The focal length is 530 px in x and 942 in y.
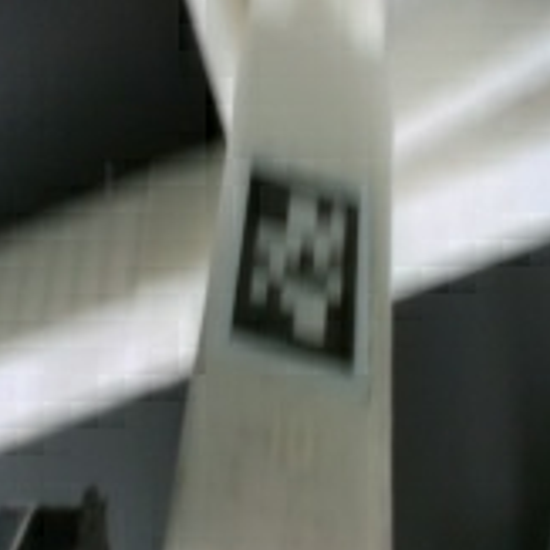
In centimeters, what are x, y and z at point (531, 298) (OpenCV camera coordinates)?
(10.7, 0.6, 21.9)

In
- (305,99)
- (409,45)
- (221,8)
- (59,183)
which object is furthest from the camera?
(59,183)

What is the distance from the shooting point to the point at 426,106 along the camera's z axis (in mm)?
144

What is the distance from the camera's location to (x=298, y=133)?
0.323ft

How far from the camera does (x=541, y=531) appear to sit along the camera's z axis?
300 mm

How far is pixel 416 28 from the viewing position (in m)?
0.157

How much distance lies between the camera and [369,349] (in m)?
0.084

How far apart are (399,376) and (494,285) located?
0.150 ft

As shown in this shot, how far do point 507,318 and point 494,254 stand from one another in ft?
0.085

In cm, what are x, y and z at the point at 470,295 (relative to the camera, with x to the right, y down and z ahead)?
(8.0, 0.5, 21.6)

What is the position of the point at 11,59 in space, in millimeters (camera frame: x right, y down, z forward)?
(-79, -37, 163)

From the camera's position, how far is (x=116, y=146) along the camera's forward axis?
0.178m

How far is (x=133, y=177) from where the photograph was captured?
18.3 cm

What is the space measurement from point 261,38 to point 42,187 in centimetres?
10.8

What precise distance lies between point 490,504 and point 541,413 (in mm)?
47

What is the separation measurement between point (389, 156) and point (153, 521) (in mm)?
209

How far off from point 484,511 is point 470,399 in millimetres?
62

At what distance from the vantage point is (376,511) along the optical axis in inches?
2.95

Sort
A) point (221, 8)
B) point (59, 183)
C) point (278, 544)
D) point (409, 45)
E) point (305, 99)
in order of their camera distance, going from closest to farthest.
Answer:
point (278, 544) → point (305, 99) → point (221, 8) → point (409, 45) → point (59, 183)

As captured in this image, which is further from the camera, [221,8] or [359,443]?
[221,8]

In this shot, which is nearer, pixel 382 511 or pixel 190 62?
pixel 382 511

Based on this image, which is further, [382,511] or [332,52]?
[332,52]

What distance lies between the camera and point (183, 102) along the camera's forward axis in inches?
6.74
